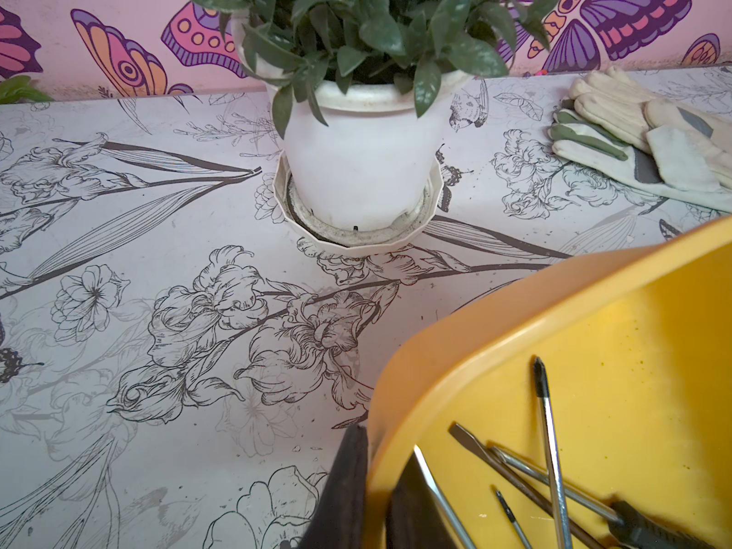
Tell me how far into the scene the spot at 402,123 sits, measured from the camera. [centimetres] 18.9
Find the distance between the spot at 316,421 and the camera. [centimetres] 22.0
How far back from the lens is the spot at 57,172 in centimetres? 32.6
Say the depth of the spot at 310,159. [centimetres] 22.4
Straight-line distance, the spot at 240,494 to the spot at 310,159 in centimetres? 21.3
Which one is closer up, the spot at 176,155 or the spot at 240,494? spot at 240,494
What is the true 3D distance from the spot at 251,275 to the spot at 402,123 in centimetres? 17.2
